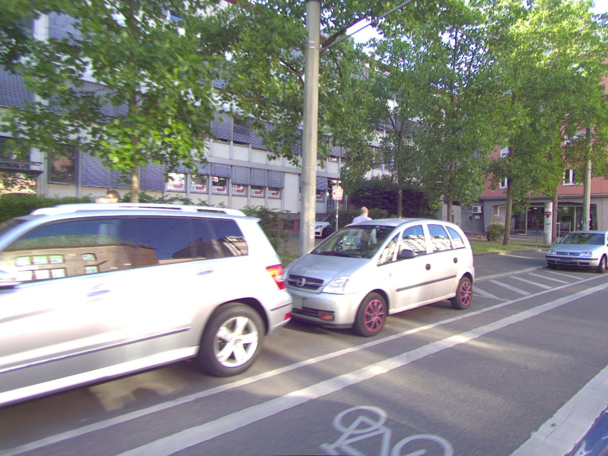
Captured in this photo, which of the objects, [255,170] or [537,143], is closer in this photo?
[537,143]

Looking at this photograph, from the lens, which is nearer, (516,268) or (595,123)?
(516,268)

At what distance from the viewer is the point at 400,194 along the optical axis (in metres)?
23.1

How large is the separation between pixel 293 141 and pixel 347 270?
5.85 m

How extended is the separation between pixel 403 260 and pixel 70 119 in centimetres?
825

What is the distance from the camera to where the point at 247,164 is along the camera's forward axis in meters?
26.0

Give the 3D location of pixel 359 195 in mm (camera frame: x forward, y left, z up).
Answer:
(26599, -3957, 2253)

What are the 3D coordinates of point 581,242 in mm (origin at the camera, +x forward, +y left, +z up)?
(13211, -9941, -504)

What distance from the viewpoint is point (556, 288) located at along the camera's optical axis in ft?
28.9

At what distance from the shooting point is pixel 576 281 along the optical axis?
32.6 feet

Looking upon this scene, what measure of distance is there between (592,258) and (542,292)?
606 cm

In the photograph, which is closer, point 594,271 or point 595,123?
point 594,271

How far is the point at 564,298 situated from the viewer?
7.69 metres

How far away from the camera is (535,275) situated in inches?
438

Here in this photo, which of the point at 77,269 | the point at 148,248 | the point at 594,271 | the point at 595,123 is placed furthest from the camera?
the point at 595,123

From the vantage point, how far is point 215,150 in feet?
81.4

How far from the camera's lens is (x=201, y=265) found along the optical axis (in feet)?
11.6

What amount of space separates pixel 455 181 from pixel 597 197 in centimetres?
2284

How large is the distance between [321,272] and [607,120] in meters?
26.1

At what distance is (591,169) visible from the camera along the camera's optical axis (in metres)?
25.1

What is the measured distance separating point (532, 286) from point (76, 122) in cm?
1158

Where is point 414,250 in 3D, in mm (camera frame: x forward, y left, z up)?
(6280, -1865, -359)

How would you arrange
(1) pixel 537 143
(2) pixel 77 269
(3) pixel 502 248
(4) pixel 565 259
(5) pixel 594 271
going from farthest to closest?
(1) pixel 537 143, (3) pixel 502 248, (4) pixel 565 259, (5) pixel 594 271, (2) pixel 77 269
